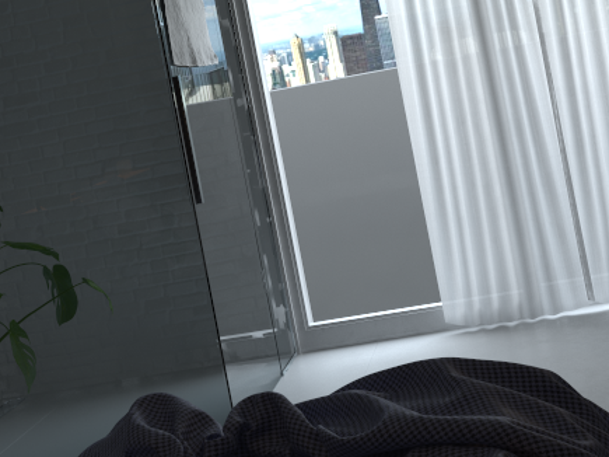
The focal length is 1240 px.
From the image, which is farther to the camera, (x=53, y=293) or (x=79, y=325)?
(x=79, y=325)

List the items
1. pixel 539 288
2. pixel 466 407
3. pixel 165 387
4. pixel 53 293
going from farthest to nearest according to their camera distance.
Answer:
pixel 539 288 → pixel 165 387 → pixel 53 293 → pixel 466 407

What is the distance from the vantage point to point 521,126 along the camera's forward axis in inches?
201

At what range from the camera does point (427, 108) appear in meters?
5.11

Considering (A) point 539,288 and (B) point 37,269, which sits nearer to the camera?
(B) point 37,269

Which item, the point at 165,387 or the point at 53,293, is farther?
the point at 165,387

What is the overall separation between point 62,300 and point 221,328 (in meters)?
0.59

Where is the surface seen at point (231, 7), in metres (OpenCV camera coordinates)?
(-0.31, -0.95, 5.26)

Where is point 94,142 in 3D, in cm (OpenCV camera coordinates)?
(-71, -30, 423)

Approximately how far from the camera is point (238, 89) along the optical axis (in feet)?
17.0

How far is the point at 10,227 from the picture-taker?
4.32 metres

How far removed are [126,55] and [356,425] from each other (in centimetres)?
228

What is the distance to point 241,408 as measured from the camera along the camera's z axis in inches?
90.4

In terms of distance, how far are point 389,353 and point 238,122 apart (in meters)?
1.13

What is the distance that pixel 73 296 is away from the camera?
3.95 m

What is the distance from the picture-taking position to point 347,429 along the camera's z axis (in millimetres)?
2191

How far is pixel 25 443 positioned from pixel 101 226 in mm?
815

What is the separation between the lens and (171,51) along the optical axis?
166 inches

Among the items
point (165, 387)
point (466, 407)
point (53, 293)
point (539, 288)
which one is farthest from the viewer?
point (539, 288)

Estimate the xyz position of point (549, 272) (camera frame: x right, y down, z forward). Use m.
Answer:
(1.02, 0.18, 5.17)

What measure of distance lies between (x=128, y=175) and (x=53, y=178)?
26 centimetres

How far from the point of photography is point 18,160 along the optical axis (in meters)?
4.28

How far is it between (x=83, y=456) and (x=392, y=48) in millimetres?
3151
